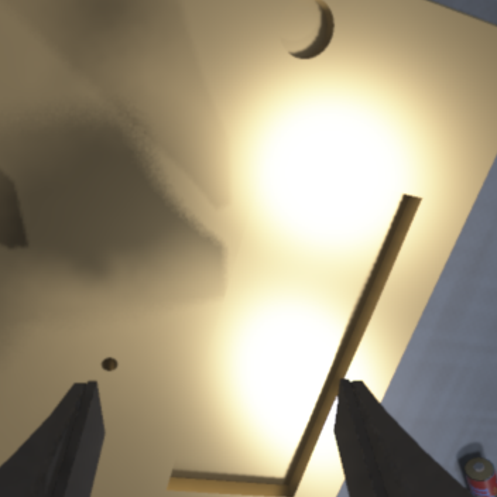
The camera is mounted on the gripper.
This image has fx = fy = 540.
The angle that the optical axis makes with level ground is 65°.
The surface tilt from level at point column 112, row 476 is 0°.
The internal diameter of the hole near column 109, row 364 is 4 mm.
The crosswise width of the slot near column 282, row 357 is 44 mm.
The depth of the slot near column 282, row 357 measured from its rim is 6 mm.
